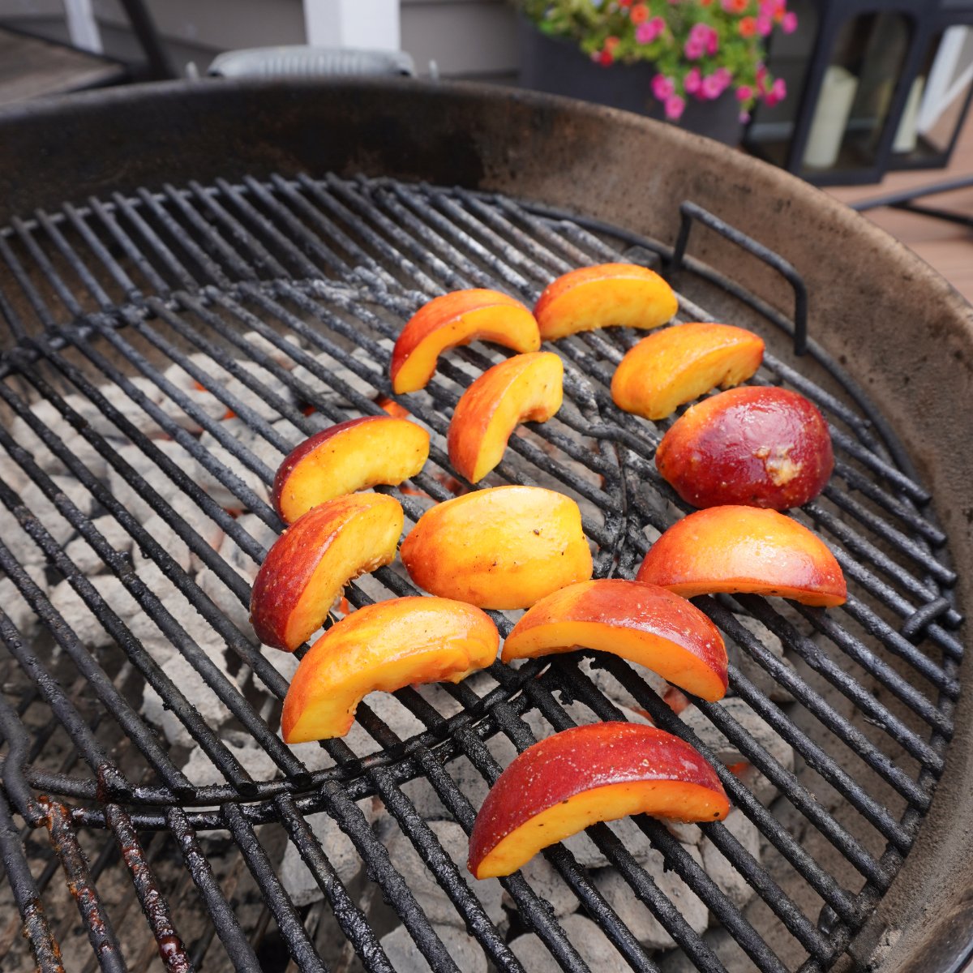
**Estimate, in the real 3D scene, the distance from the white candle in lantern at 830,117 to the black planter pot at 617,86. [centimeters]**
43.2 centimeters

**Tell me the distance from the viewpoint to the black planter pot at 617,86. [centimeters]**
183.3 centimeters

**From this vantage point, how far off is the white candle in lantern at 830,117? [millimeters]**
2042 millimeters

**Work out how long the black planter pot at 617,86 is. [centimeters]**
35.4 centimeters

